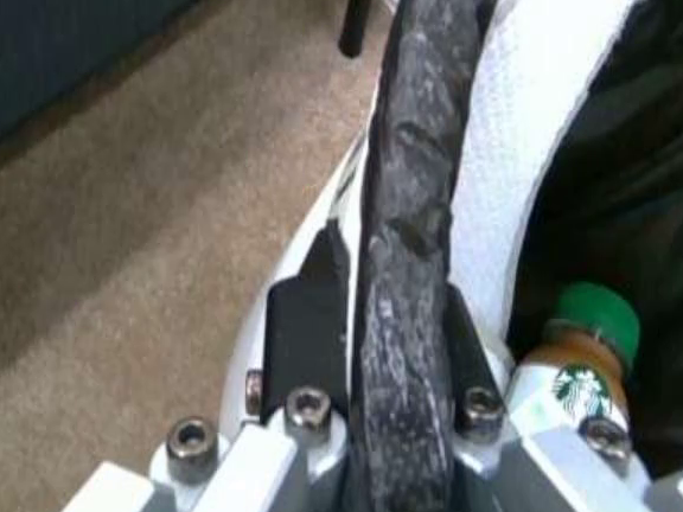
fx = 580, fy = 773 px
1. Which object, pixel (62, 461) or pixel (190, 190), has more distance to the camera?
pixel (190, 190)
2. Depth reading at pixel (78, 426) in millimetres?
404 millimetres
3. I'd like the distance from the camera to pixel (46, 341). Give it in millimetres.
422 millimetres
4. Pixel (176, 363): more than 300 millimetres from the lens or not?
yes
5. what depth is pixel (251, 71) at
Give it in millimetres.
585 millimetres
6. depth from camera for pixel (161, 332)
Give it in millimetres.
450 millimetres
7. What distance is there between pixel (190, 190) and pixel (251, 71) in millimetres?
129 millimetres
